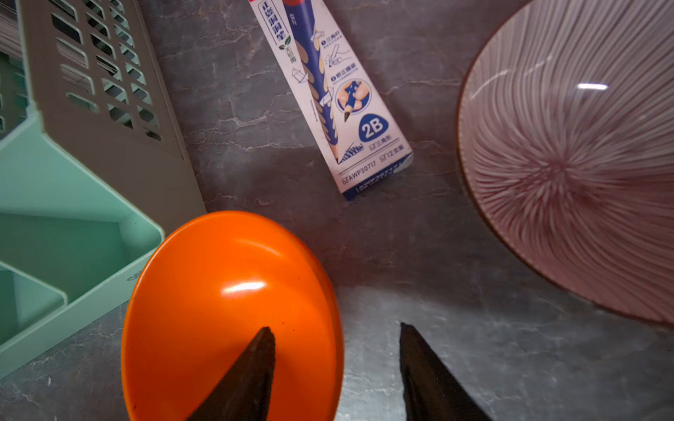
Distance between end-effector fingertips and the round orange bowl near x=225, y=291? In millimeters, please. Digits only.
79
